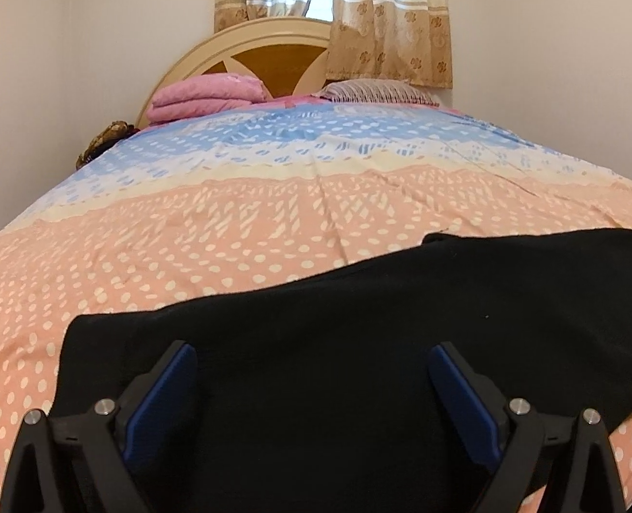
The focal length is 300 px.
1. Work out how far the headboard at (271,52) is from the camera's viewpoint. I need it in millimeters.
1439 millimeters
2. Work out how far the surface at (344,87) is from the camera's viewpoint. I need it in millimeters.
1423 millimeters
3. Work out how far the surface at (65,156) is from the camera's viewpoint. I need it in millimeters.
1345 millimeters
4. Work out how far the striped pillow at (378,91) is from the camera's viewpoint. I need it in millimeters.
1387 millimeters
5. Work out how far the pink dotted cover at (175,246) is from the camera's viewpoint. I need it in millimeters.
254 millimeters
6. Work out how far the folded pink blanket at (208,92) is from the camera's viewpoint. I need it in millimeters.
1183 millimeters
